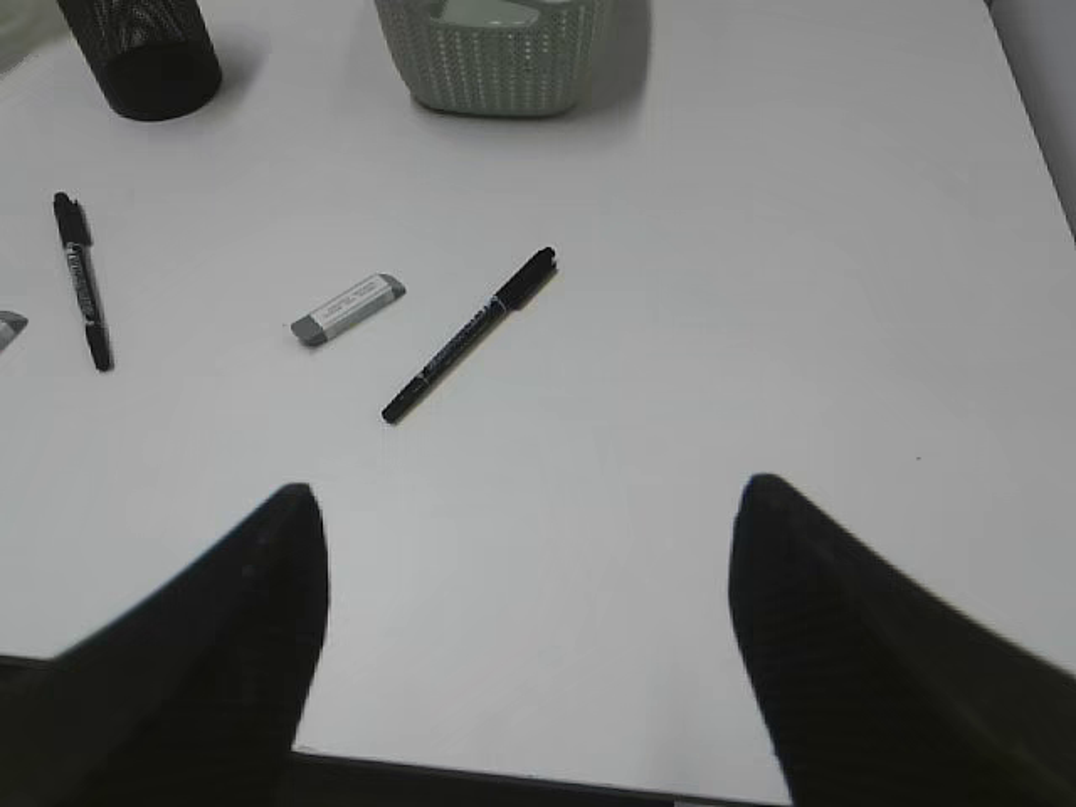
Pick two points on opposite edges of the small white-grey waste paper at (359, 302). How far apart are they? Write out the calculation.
Actual span ≈ 6.1 cm
Endpoints: (299, 339), (395, 280)
Span in pixels = sqrt((395 - 299)^2 + (339 - 280)^2) = 113 px
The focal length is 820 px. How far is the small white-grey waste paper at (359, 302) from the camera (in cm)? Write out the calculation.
Distance from the camera = focal length * actual span / span in pixels = 820 * 6.1 / 113 = 44.3 cm
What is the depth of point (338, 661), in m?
0.346
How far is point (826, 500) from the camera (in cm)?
38.7
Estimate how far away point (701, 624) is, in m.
0.354
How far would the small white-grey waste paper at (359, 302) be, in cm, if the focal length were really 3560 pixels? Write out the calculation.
Distance from the camera = focal length * actual span / span in pixels = 3560 * 6.1 / 113 = 192.2 cm
